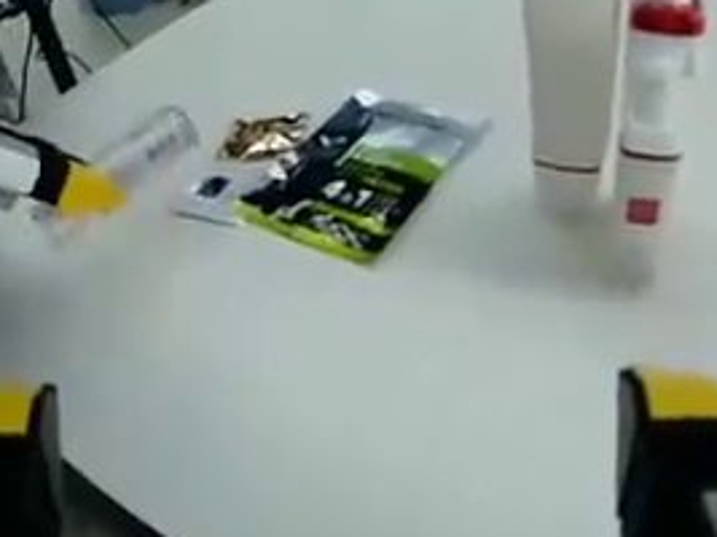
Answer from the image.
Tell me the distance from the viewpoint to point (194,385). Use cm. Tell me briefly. The distance from the camera to point (194,385) is 27.5 cm.
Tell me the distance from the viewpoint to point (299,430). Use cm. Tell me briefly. The distance from the camera to point (299,430) is 25.0 cm.
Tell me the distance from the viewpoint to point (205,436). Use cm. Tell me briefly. The distance from the camera to point (205,436) is 25.3 cm.
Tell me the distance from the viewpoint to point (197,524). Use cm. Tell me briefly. The distance from the camera to point (197,524) is 22.0 cm.
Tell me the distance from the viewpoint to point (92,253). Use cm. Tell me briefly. The distance from the camera to point (92,253) is 36.1 cm.
